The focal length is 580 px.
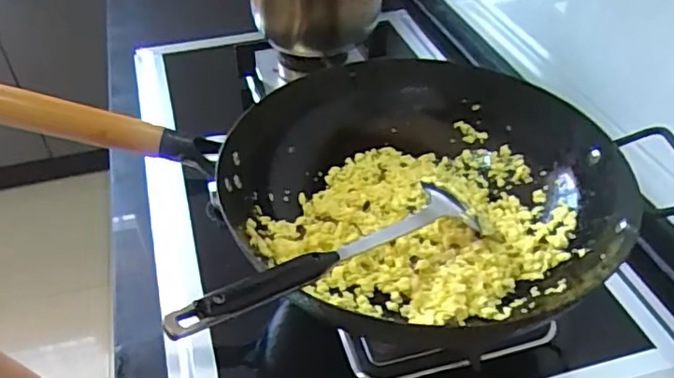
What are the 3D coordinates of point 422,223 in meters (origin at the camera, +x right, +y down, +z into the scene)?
(0.071, 0.029, 0.490)

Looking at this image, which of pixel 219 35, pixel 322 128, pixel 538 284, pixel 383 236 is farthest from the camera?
pixel 219 35

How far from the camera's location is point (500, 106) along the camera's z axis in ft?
2.012

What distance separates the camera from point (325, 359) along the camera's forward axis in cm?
68.3

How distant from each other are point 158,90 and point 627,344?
0.765 metres

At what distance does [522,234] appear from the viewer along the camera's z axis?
548mm

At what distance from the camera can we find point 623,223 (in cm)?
48.0

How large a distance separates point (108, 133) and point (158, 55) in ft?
1.469

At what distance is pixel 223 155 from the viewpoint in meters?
0.529

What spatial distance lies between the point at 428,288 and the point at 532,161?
0.614ft

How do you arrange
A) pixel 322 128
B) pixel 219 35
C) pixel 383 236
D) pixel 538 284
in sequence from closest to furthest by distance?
pixel 383 236 → pixel 538 284 → pixel 322 128 → pixel 219 35

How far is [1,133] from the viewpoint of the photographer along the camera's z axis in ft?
4.915

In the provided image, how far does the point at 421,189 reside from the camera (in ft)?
1.831

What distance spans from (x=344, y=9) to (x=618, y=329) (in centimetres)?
50.4

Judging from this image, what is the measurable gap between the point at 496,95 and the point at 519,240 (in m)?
0.159

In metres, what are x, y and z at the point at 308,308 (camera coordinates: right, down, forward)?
(-0.020, 0.083, 0.402)

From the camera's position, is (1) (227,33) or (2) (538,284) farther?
(1) (227,33)

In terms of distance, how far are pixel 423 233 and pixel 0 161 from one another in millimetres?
1423

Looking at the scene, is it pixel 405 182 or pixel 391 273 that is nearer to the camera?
pixel 391 273

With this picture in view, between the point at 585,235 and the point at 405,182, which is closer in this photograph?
the point at 585,235

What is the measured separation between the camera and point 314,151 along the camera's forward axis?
612 millimetres

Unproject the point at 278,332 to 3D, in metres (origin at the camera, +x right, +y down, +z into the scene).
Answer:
(-0.069, 0.168, 0.673)

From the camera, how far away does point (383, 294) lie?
0.511 meters
